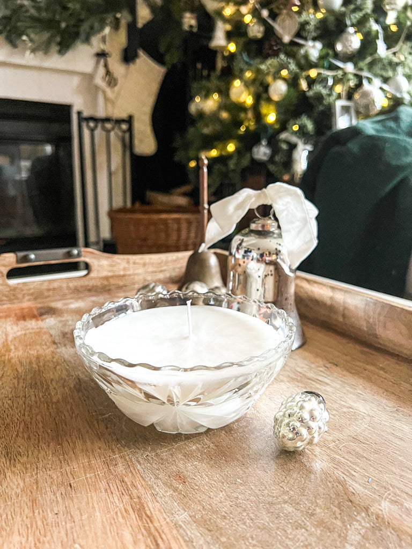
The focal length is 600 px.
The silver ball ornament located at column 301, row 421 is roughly 3.3 cm across.
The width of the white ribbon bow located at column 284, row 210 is 9.8 cm.
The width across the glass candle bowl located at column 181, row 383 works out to 12.6 cm.
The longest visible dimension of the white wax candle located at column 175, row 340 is 13.7 cm.
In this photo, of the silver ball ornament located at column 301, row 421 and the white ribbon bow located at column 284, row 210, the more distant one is the white ribbon bow.
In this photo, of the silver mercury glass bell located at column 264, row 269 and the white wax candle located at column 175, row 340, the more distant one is the silver mercury glass bell.
